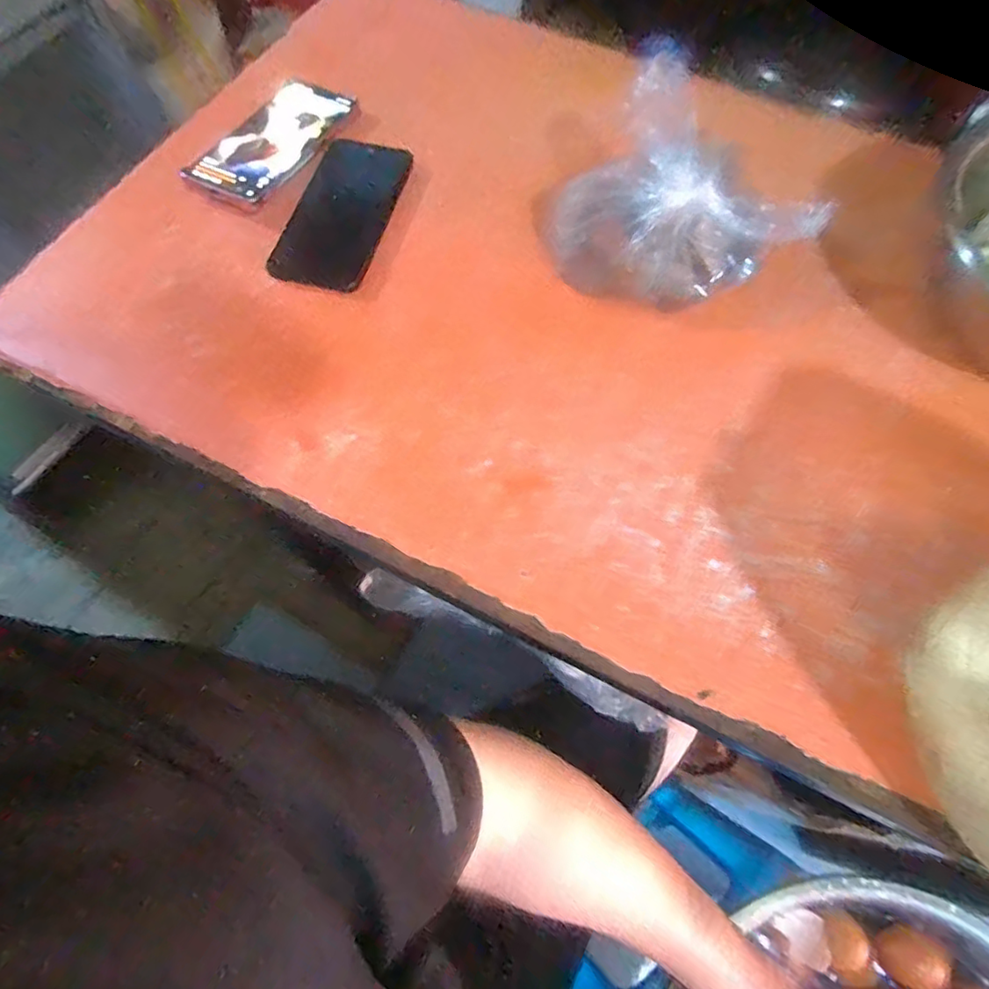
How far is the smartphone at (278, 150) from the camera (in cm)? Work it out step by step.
Edge pixels: (213, 193), (335, 92)
Real size parallel to the image plane ≈ 14.1 cm
Size in pixels = sqrt((335 - 213)^2 + (193 - 92)^2) = 158 px
Focal length ≈ 570 px
Depth = focal length * real size / size in pixels = 570 * 14.1 / 158 = 50.9 cm
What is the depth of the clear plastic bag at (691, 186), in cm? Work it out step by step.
Edge pixels: (646, 49), (822, 231)
Real size parallel to the image plane ≈ 18.9 cm
Size in pixels = sqrt((822 - 646)^2 + (231 - 49)^2) = 253 px
Depth = focal length * real size / size in pixels = 570 * 18.9 / 253 = 42.6 cm
